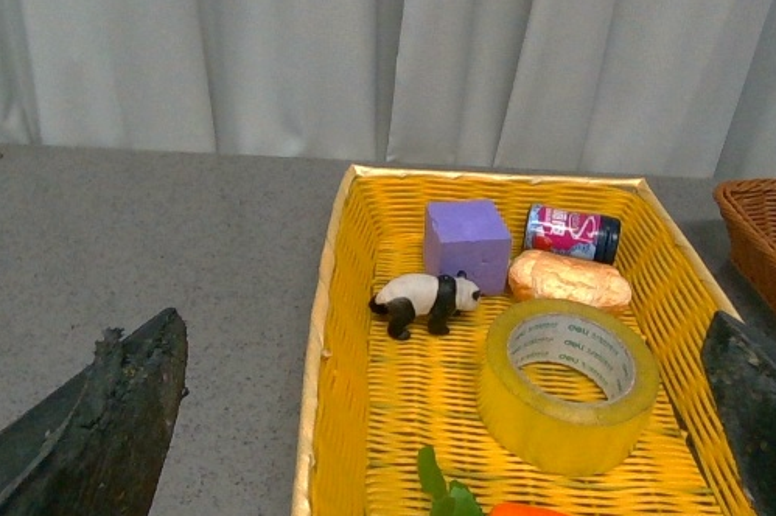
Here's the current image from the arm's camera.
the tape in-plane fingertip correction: 10.0 cm to the right and 23.1 cm down
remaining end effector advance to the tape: 17.4 cm
